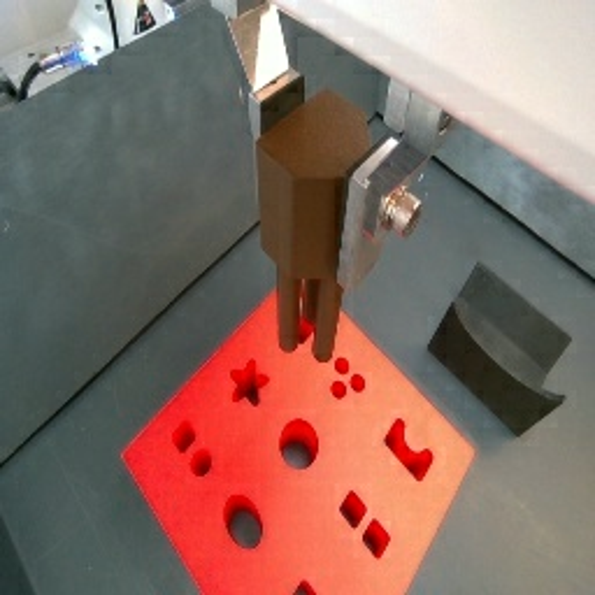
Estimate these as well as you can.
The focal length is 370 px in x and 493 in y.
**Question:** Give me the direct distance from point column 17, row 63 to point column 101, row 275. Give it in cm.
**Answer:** 43.0 centimeters

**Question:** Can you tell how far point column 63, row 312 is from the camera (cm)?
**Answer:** 37.4 centimeters

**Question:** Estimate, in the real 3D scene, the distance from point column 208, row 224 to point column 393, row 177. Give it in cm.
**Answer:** 37.9 centimeters

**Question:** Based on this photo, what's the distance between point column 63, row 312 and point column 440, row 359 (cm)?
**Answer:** 41.6 centimeters

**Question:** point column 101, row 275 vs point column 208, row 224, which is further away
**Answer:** Point column 208, row 224

